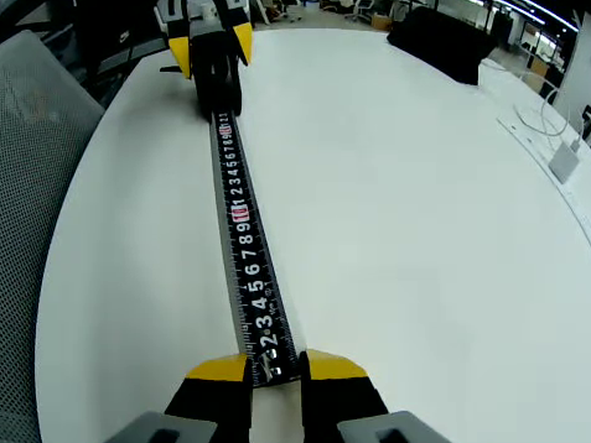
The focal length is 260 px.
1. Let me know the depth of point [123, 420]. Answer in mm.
Estimated at 90mm.
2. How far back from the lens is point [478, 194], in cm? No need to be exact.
Somewhere near 20cm.
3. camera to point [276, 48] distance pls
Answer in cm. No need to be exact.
The camera is 40cm from point [276, 48].
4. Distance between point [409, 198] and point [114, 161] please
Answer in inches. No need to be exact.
roughly 11in
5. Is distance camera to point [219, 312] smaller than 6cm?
No
